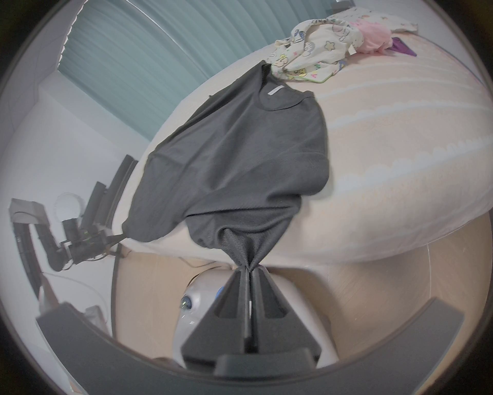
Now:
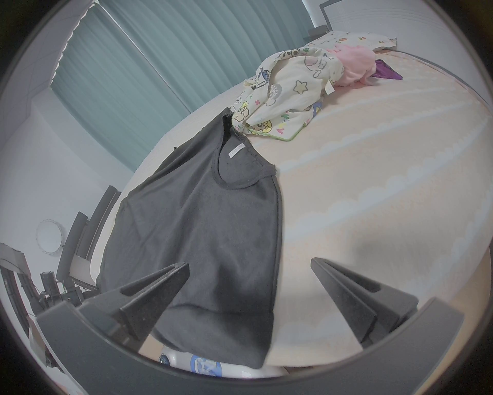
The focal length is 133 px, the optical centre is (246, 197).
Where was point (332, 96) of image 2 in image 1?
[354, 58]
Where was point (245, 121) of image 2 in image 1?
[284, 67]
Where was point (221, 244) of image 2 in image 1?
[276, 138]
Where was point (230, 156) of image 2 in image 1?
[270, 94]
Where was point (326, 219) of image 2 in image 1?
[355, 118]
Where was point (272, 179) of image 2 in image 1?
[313, 99]
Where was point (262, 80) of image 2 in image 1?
[299, 37]
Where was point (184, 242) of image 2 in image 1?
[237, 146]
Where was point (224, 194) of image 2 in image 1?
[271, 113]
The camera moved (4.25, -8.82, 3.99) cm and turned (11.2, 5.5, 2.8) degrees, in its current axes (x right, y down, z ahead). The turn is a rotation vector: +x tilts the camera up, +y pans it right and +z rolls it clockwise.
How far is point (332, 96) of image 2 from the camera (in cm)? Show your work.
Match in image 1: (354, 58)
Lens distortion: too large to triangulate
Depth: about 19.0 cm
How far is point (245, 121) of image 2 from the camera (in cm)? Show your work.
Match in image 1: (284, 67)
Lens distortion: too large to triangulate
Depth: about 19.4 cm
